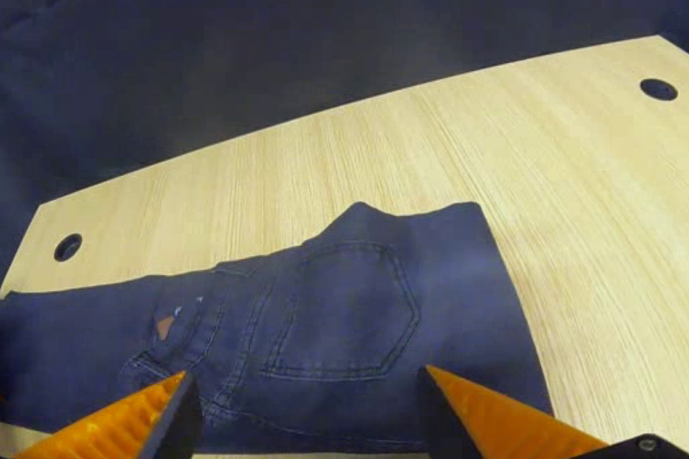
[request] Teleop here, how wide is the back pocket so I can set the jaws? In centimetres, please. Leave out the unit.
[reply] 11.3
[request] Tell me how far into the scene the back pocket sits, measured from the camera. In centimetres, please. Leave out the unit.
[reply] 28.3
